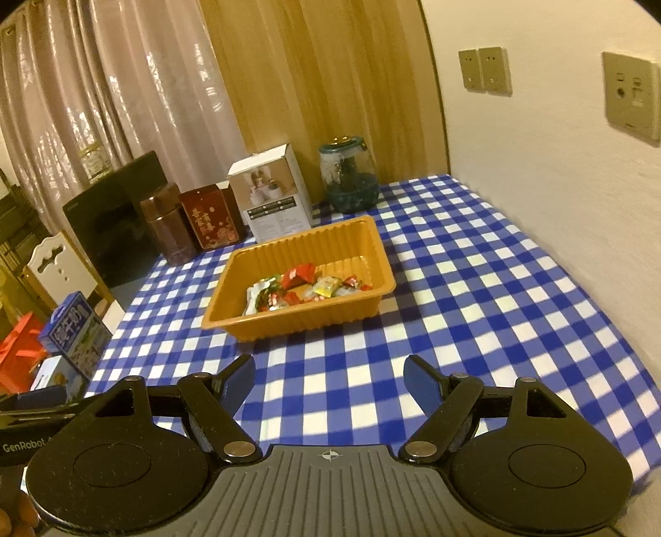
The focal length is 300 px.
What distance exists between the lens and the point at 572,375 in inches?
10.34

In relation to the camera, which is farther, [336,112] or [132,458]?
[336,112]

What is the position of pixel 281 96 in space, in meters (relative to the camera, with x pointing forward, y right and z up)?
(0.624, -0.114, 0.447)

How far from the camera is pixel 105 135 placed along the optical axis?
1.227 metres

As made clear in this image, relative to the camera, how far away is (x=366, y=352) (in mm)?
386

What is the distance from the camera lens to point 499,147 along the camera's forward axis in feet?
1.597

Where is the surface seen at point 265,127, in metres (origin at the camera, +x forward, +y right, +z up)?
(0.666, -0.153, 0.383)

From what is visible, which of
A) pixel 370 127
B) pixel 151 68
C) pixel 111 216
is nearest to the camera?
pixel 370 127

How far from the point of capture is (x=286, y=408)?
347mm

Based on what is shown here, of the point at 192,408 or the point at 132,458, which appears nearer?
the point at 132,458

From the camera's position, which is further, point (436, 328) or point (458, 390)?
point (436, 328)

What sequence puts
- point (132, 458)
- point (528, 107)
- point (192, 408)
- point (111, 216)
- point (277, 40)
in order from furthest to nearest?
1. point (111, 216)
2. point (277, 40)
3. point (528, 107)
4. point (192, 408)
5. point (132, 458)

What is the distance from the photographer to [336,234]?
0.541m

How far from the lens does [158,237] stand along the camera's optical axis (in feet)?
2.233

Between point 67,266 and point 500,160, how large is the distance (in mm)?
1788

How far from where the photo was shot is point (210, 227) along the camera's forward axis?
2.300 feet

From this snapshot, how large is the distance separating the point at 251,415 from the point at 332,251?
31.8 cm

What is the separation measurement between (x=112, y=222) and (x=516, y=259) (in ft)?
3.629

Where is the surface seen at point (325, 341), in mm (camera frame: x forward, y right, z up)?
(419, -6, -76)

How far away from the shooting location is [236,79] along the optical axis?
0.587 m

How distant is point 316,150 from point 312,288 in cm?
40.8

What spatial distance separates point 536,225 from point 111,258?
4.053 feet

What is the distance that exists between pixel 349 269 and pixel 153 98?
59.82 inches
